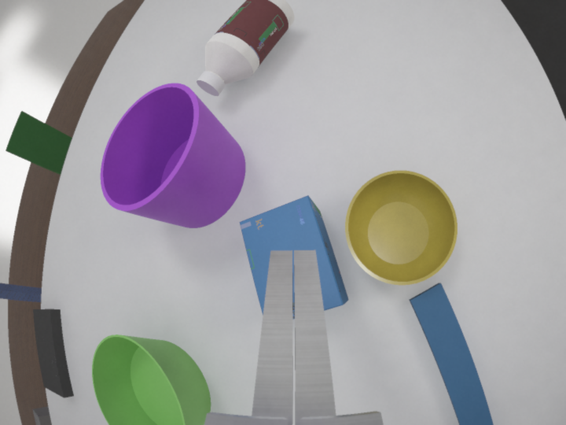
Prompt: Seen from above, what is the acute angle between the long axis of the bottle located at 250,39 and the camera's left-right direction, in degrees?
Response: 59

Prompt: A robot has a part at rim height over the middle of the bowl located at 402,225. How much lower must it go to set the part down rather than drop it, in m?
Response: 0.028

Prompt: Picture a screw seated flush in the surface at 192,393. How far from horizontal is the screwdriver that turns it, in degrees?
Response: 12

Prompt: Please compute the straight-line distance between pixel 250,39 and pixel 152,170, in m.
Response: 0.177

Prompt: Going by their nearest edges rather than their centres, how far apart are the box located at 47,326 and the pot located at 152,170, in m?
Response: 0.296

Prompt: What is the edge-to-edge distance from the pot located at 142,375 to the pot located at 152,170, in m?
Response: 0.109

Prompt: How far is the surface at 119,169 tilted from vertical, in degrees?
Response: 2

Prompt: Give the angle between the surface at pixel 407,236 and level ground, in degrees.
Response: 0

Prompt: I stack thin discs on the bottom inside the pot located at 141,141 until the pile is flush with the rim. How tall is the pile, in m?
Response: 0.080

